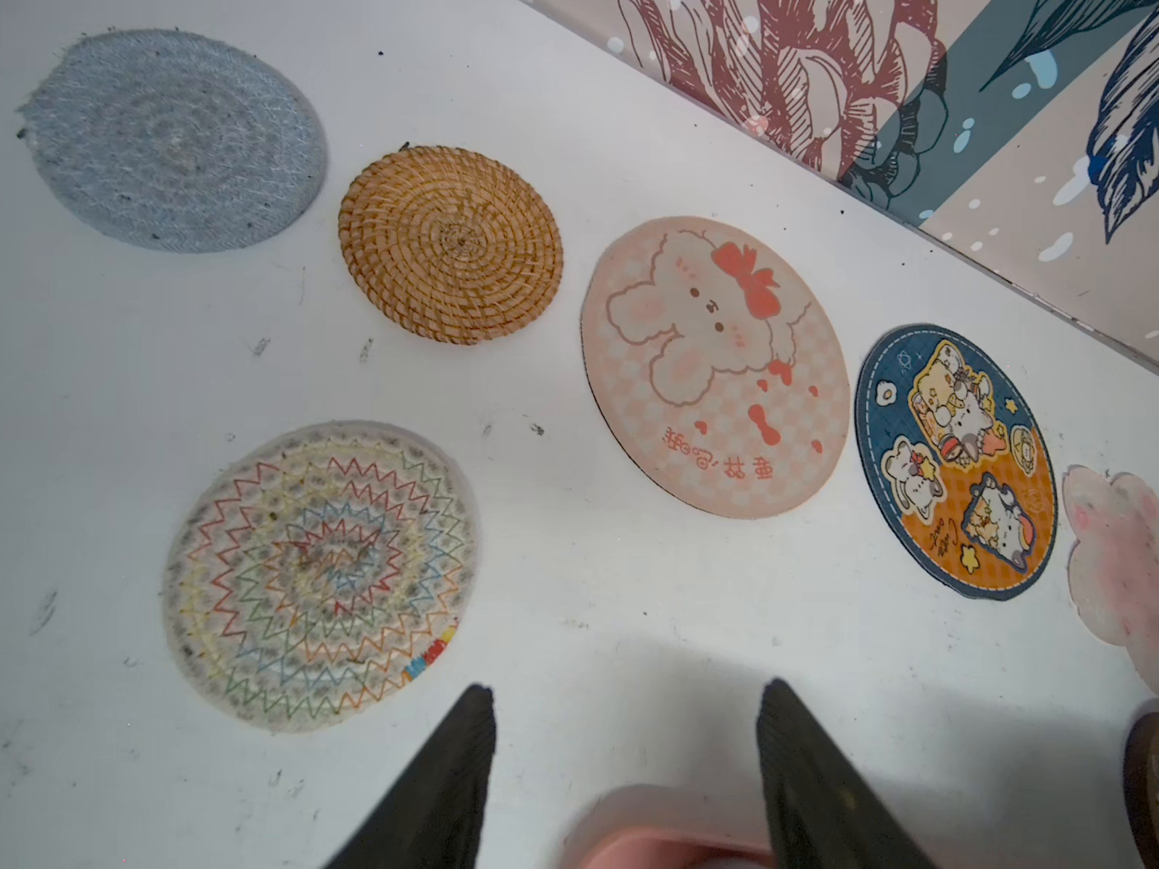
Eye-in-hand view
Input: How broad is the straw coaster at (x=446, y=230)?
Output: 0.107 m.
Input: How far away does the straw coaster at (x=446, y=230) sit from the point where this was shot?
Output: 0.249 m.
